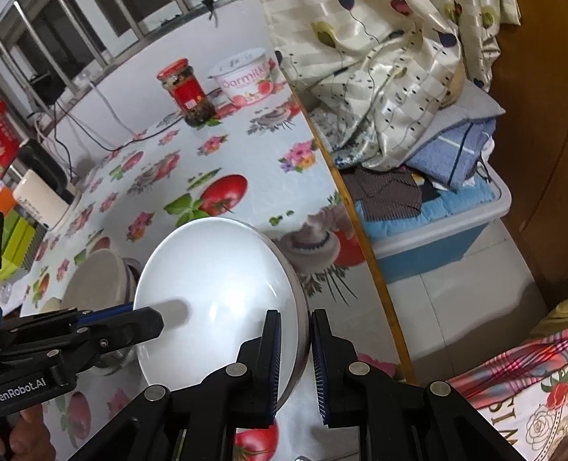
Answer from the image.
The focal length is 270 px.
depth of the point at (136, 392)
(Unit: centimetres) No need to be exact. 20 cm
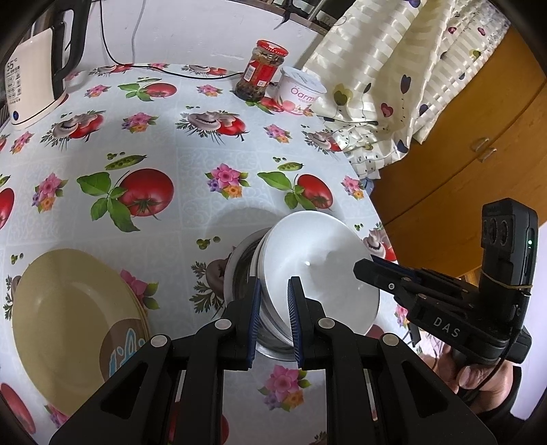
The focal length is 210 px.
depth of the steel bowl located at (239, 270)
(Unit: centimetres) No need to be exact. 17 cm
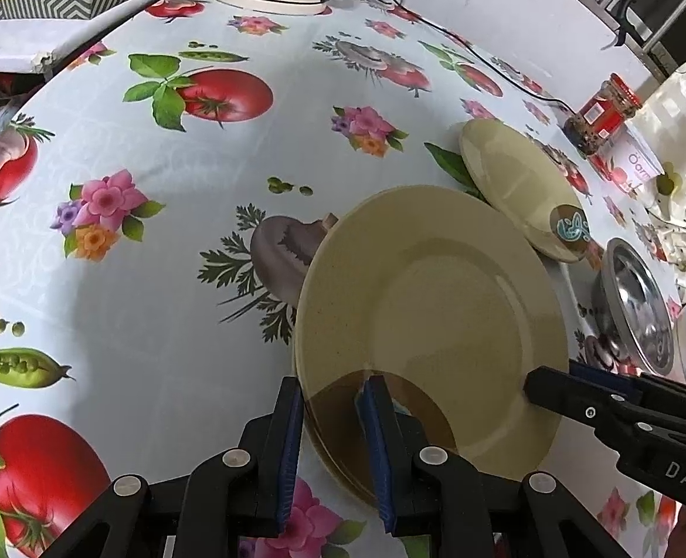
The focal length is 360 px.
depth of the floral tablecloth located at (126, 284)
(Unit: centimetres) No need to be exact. 14 cm
